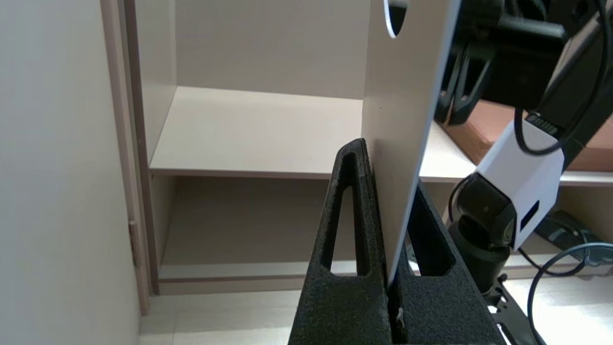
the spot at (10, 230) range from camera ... 393 millimetres
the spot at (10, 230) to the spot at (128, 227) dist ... 492 millimetres
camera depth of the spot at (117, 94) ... 715 millimetres
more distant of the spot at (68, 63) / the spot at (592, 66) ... The spot at (68, 63)
